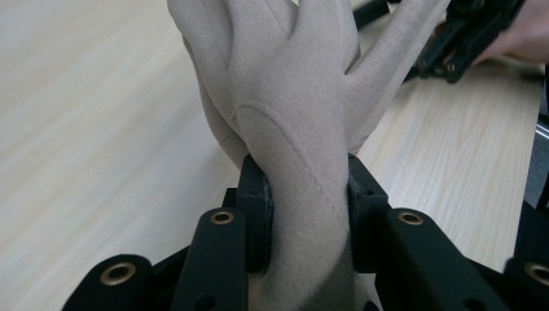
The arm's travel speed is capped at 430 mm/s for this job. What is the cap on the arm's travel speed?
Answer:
The arm's travel speed is capped at 430 mm/s.
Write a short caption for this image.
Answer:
Gripper holding a soft beige-grey glove
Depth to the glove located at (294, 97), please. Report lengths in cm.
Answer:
approx. 8.4 cm
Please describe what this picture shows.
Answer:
A black gripper is holding a beige-grey fabric glove above a light wood-grain surface, with another black device and part of a person's hand at the upper right.
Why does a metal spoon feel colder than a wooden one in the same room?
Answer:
Metal conducts heat away from your hand faster than wood does.
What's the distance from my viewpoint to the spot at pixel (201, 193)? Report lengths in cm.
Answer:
approx. 21.2 cm
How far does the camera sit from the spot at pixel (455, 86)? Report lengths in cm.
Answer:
approx. 29.1 cm
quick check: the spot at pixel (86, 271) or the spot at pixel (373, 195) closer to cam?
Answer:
the spot at pixel (373, 195)
